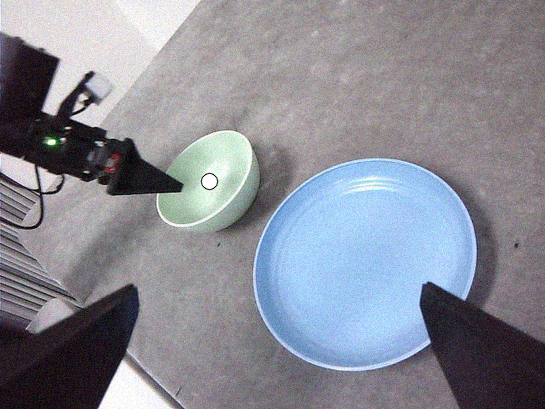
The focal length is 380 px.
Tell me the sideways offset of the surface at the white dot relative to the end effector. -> Left: 9 cm.
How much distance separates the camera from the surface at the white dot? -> Approx. 52 cm.
